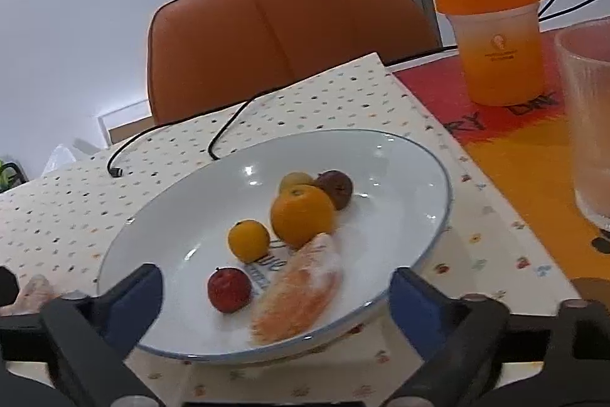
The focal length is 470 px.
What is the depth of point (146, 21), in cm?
169.7
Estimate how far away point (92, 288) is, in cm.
31.3
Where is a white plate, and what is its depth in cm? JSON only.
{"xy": [394, 218], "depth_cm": 26.3}
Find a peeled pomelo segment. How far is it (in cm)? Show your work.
Location: (307, 283)
Edges: (276, 277), (324, 310)
Apparent size = sqrt((324 - 276)**2 + (310 - 277)**2) = 58 px
Physical size ~ 2.9 cm
Distance = focal length * physical size / apparent size = 470 * 2.9 / 58 = 23.5 cm
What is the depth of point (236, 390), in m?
0.202
